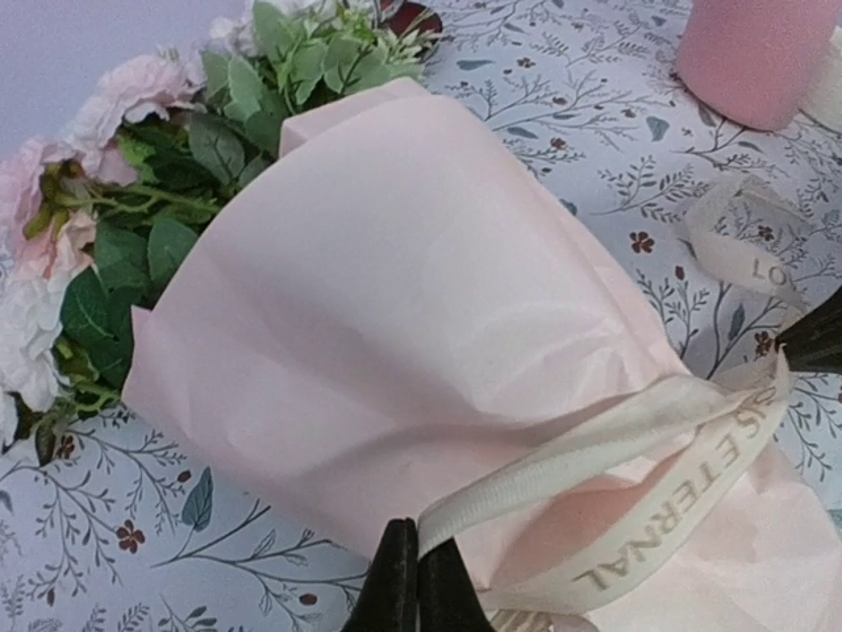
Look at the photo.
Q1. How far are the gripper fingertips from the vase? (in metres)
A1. 0.379

